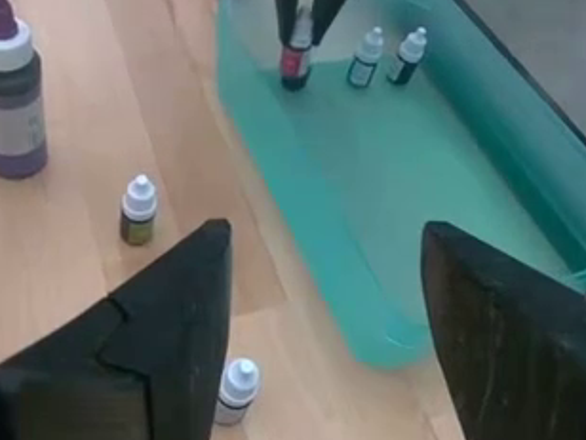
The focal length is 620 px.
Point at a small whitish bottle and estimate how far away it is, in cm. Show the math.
Position in the image: (368, 54)
Opposite edges: (354, 86), (380, 27)
Apparent size = sqrt((380 - 354)^2 + (86 - 27)^2) = 64 px
Physical size: about 4.9 cm
Distance = focal length * physical size / apparent size = 620 * 4.9 / 64 = 47.5 cm
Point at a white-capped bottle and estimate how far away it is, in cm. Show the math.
Position in the image: (410, 52)
Opposite edges: (393, 82), (424, 28)
Apparent size = sqrt((424 - 393)^2 + (82 - 28)^2) = 62 px
Physical size: about 4.8 cm
Distance = focal length * physical size / apparent size = 620 * 4.8 / 62 = 48.0 cm
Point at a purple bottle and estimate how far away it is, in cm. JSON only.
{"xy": [4, 63], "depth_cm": 30.1}
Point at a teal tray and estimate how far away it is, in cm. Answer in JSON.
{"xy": [385, 157], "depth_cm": 43.6}
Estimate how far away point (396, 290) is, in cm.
36.5
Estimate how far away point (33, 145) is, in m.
0.349
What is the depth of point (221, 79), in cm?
42.8
